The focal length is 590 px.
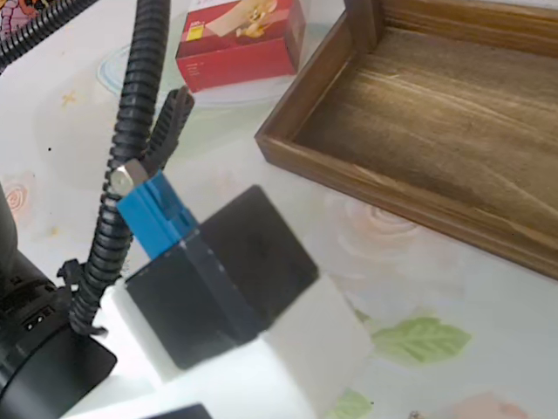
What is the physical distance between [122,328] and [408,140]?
38.9 cm

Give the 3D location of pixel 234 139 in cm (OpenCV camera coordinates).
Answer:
(-4.5, -5.9, 55.6)

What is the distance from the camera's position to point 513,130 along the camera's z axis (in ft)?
1.598

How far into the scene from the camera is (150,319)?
140 mm

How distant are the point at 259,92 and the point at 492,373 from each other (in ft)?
0.936

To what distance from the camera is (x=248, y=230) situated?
13.9 cm

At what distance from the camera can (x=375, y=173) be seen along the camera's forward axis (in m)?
0.459

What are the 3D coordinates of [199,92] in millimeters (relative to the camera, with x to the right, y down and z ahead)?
(-82, -108, 597)

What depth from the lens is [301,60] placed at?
0.577 meters

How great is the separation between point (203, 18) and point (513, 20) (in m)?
0.240

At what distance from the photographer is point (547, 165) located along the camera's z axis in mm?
468

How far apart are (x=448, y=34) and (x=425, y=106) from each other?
0.061 meters

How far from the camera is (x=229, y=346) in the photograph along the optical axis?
13.3cm

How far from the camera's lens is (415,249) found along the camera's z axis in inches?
18.28

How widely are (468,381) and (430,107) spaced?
0.194m

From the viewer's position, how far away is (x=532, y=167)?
470mm

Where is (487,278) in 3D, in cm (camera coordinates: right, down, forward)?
(12.0, 4.2, 44.4)
